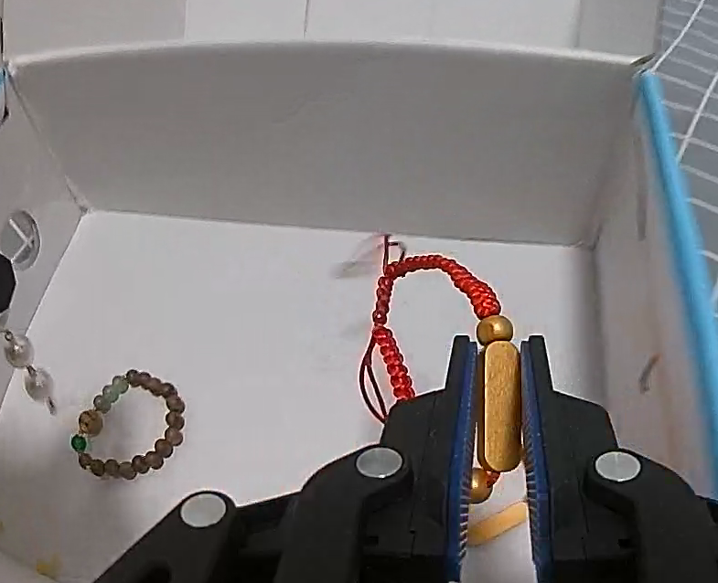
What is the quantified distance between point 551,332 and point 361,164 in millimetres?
122

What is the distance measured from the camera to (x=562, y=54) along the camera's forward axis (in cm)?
19.6

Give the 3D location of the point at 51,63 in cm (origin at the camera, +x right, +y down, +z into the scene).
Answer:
(-17.1, -10.9, 25.0)

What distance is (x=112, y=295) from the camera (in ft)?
1.015

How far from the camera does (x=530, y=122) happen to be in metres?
0.225

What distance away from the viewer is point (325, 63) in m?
0.224

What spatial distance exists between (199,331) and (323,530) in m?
0.236

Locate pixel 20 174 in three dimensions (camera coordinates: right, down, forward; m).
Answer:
(-0.205, -0.058, 0.286)

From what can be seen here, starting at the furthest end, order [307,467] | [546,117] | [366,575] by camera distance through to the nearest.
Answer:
[307,467] > [546,117] > [366,575]

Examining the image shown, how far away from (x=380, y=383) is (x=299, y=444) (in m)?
0.048

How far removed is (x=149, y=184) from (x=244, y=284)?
0.281 feet

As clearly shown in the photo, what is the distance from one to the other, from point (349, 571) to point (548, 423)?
0.135ft

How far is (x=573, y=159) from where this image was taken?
23.6cm

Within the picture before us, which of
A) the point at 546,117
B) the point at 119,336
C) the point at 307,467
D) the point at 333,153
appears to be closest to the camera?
the point at 546,117

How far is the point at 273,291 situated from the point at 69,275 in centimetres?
14.1

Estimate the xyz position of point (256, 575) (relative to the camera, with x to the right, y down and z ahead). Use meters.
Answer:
(-0.016, 0.039, 0.071)

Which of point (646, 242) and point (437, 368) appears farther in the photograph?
point (437, 368)

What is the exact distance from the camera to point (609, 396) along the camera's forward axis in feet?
0.740

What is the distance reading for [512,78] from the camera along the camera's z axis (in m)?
0.209

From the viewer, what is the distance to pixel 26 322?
30.2cm

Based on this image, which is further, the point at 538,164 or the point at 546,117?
the point at 538,164

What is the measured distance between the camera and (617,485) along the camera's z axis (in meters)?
0.066

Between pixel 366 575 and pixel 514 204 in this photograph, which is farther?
pixel 514 204
